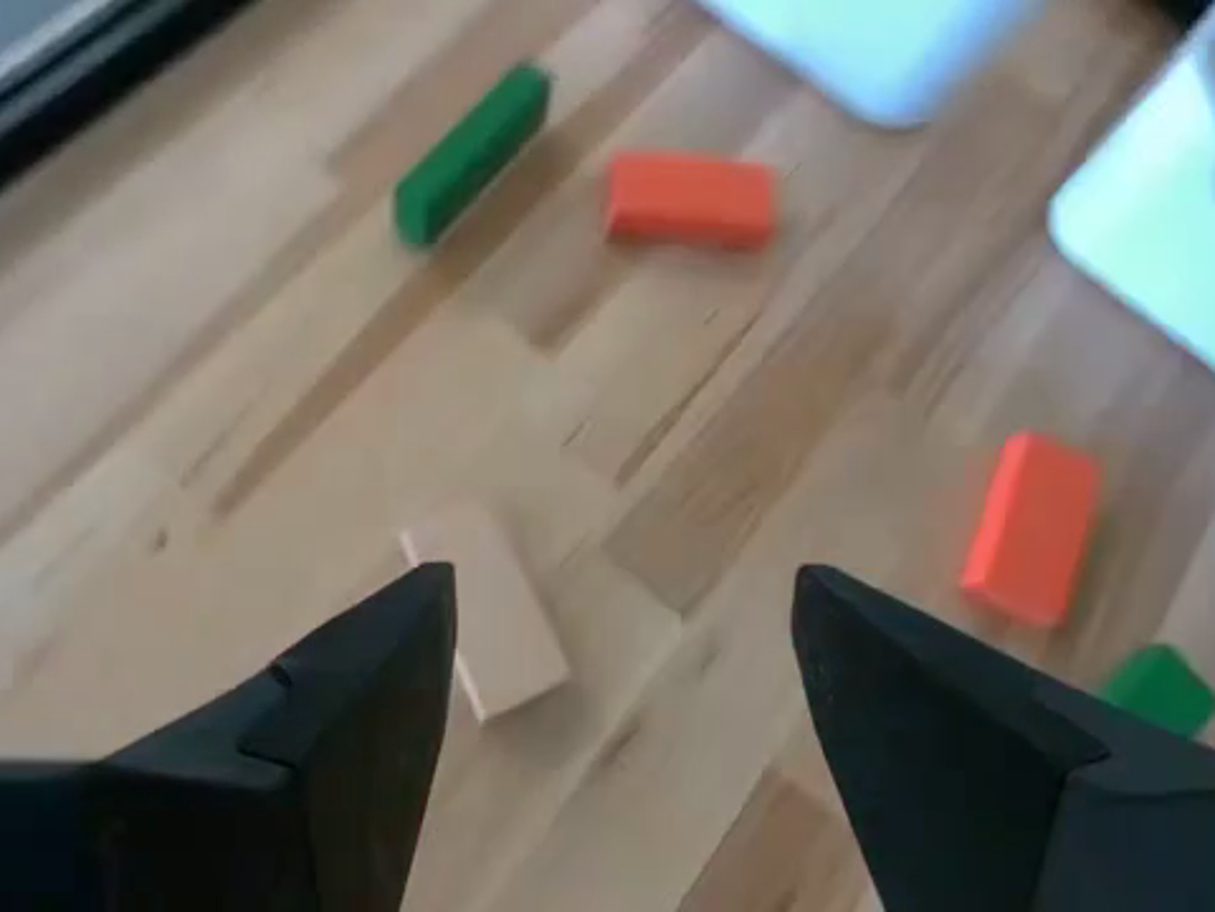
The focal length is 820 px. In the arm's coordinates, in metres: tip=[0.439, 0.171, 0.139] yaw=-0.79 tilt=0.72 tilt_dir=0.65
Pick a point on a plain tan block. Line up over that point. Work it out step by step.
Plain tan block: pixel (512, 667)
Where the gripper would land: (544, 700)
Gap right in the picture ≈ -0.010 m
Gap up in the picture ≈ 0.010 m
Picture right, in the arm's axes = (cos(yaw), sin(yaw)) = (cos(-0.79), sin(-0.79)) = (0.704, -0.710)
Picture up, in the arm's axes = (-sin(yaw), cos(yaw)) = (0.710, 0.704)
Move = gap right × picture right + gap up × picture up = -0.010 × (0.704, -0.710) + 0.010 × (0.710, 0.704) = (0.000, 0.014) m
Target = tip + move = (0.439, 0.171) + (0.000, 0.014) = (0.439, 0.185) m
Length of the move = √(0.000² + 0.014²) = 0.014 m
Lined up before moving (within 0.02 m)? 0.014 < 0.02, so yes
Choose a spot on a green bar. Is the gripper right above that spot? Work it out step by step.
Green bar: pixel (494, 130)
Where the gripper would land: (544, 700)
Gap right in the picture ≈ -0.022 m
Gap up in the picture ≈ 0.191 m
Picture right, in the arm's axes = (cos(yaw), sin(yaw)) = (cos(-0.79), sin(-0.79)) = (0.704, -0.710)
Picture up, in the arm's axes = (-sin(yaw), cos(yaw)) = (0.710, 0.704)
Move = gap right × picture right + gap up × picture up = -0.022 × (0.704, -0.710) + 0.191 × (0.710, 0.704) = (0.120, 0.150) m
Target = tip + move = (0.439, 0.171) + (0.120, 0.150) = (0.559, 0.321) m
Length of the move = √(0.120² + 0.150²) = 0.192 m
Lined up (within 0.02 m)? 0.192 ≥ 0.02, so no
